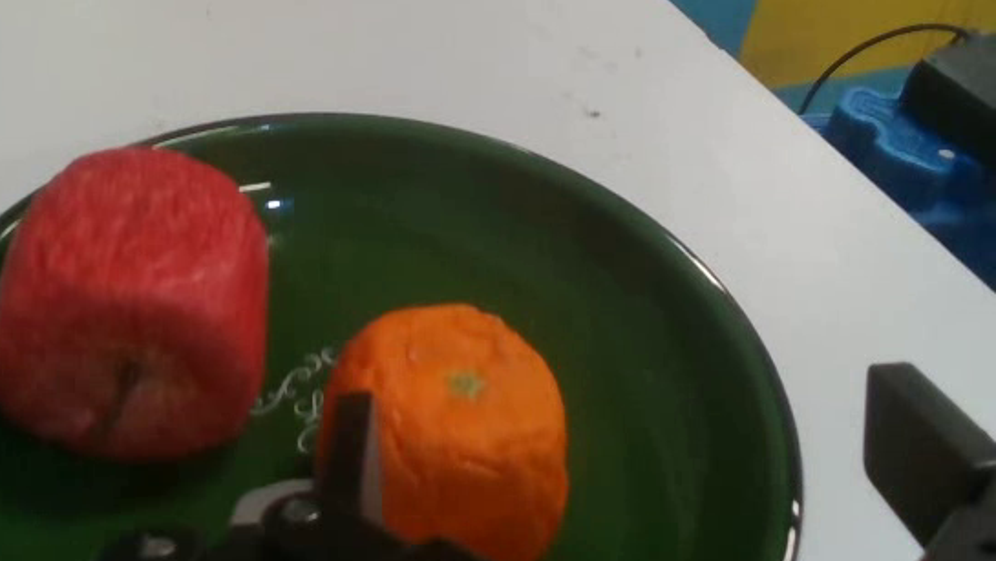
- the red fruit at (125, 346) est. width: 6 centimetres.
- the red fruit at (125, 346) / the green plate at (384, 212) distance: 12 centimetres.
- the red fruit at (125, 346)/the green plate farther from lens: The green plate.
